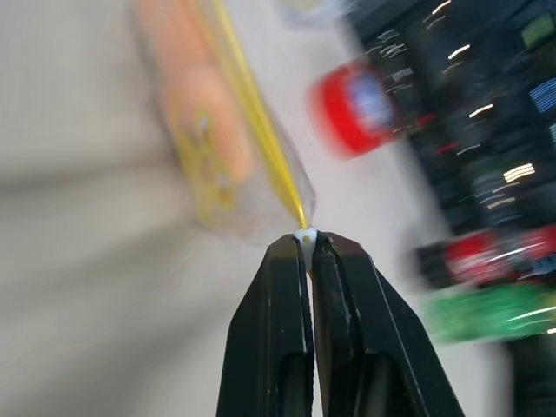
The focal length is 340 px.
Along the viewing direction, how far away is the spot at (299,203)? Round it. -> approximately 11 cm
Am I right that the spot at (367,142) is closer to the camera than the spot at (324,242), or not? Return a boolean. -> false
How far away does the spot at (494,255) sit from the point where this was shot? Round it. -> approximately 39 cm
